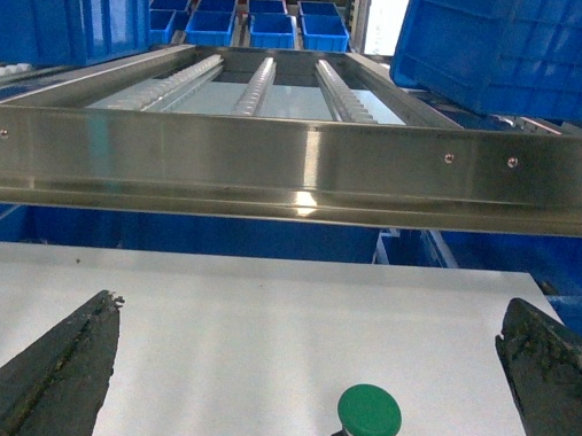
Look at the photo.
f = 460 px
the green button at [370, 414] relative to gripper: 51 mm to the right / 174 mm down / 96 mm forward.
